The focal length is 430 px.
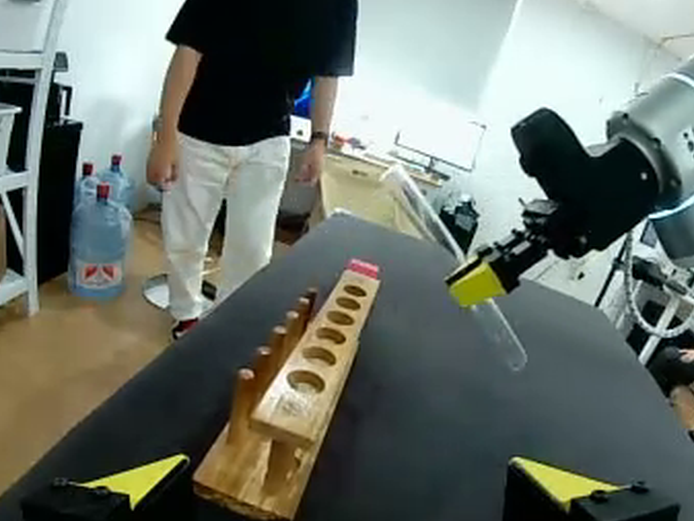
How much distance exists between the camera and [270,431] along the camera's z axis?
0.679 ft

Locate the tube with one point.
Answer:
(501, 332)

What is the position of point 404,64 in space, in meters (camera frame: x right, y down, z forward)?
(0.384, -1.331, 2.714)

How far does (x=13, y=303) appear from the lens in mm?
1416

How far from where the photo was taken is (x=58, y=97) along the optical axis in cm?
148.0

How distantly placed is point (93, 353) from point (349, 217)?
42.71 inches

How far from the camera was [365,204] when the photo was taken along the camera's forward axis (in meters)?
2.211

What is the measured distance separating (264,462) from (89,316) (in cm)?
162.8

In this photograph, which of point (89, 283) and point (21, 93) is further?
point (89, 283)

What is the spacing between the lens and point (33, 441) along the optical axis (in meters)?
0.927

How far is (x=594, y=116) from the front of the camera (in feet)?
8.177

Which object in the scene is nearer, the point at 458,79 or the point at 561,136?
the point at 561,136

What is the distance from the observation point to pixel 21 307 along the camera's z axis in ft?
4.644

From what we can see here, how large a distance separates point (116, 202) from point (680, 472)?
1.972 m

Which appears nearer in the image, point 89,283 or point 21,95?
point 21,95

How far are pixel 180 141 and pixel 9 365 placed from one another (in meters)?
0.969

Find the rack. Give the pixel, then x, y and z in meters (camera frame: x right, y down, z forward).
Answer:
(307,388), at (-0.023, 0.075, 0.246)

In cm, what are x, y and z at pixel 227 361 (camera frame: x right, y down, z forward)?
(-10.9, 9.1, 37.7)

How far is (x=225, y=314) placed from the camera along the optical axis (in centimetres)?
45.5
